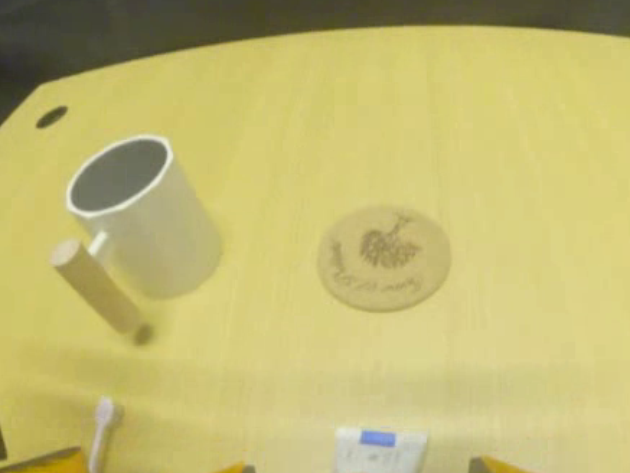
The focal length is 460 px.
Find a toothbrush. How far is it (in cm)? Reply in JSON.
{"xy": [104, 408], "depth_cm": 25.8}
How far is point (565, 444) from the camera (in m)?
0.231
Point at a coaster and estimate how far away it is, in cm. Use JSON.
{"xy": [387, 257], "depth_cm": 33.2}
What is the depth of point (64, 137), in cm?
53.3
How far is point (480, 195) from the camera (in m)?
0.368
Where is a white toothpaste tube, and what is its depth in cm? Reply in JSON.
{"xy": [379, 454], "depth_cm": 21.7}
